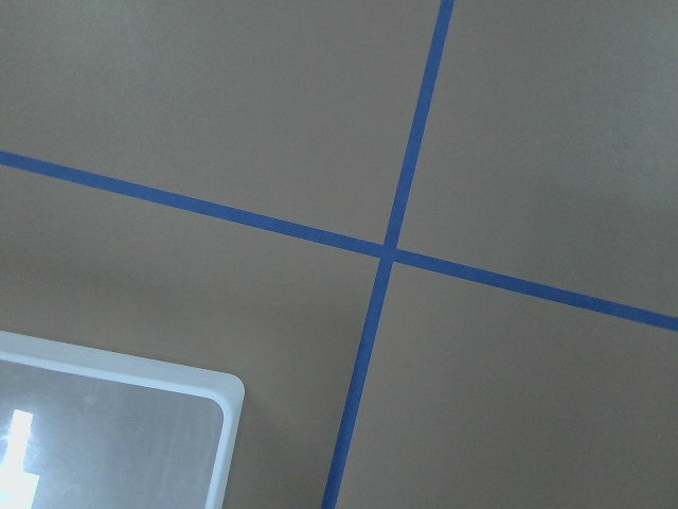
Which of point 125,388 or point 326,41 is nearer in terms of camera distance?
point 125,388

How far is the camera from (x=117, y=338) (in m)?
0.354

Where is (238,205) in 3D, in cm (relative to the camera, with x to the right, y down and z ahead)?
(-7.4, -3.8, 36.3)

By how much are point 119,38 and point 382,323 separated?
0.951 feet

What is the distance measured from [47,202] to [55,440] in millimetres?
170

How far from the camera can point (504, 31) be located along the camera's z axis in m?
0.377

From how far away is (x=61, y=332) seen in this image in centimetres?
35.3

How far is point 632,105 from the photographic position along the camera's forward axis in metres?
0.376

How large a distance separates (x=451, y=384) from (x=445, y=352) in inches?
0.91

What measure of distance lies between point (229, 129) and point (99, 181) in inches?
4.02

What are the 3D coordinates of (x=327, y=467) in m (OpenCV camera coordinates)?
(-0.008, 0.149, 0.351)

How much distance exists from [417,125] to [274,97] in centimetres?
10.9

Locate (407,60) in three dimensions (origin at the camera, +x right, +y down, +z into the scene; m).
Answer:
(0.051, -0.149, 0.374)

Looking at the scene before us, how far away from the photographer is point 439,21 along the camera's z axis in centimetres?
37.7

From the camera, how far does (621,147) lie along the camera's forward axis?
374 mm

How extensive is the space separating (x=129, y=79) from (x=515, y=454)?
39.5 centimetres

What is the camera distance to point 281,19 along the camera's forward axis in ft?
1.224

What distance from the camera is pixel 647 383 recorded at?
36.2 centimetres

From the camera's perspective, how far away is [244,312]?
0.357 m
